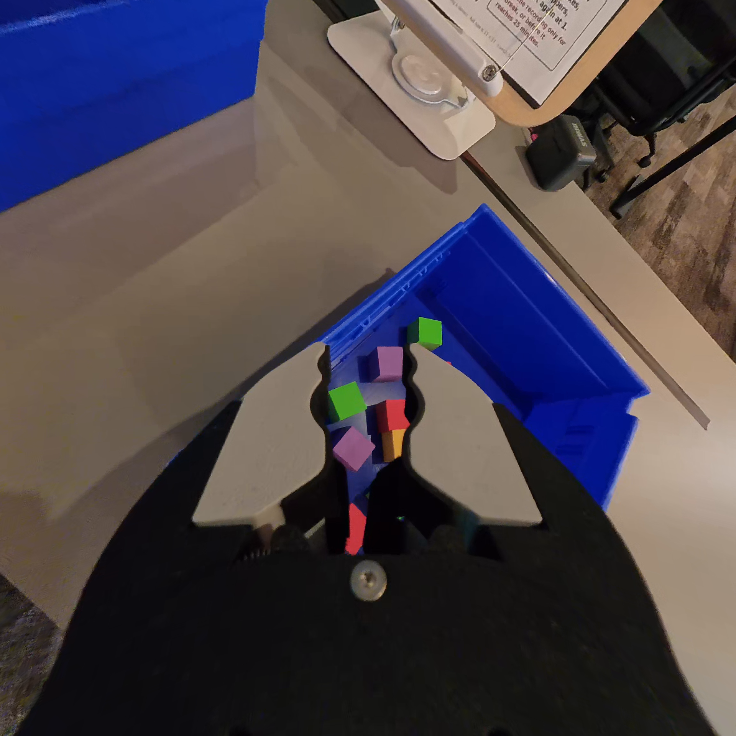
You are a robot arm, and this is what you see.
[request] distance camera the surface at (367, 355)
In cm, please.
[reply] 29.2 cm
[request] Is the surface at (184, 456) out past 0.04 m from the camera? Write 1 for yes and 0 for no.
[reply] 1
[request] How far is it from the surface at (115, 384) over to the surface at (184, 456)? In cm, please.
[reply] 19.9 cm
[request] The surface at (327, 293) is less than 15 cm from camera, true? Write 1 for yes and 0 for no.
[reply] 0
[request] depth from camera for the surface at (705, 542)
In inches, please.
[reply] 15.1 in
